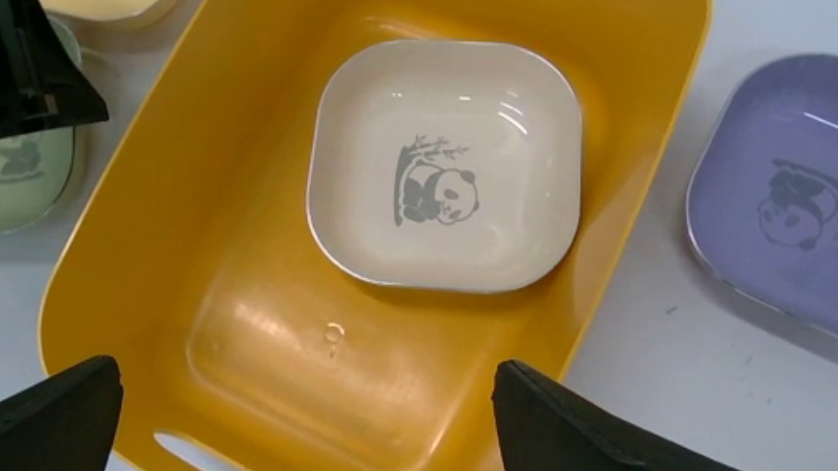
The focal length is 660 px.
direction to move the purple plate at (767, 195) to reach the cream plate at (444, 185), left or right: left
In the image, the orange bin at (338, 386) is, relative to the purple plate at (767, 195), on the left.
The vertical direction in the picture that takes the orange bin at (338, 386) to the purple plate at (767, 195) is up.
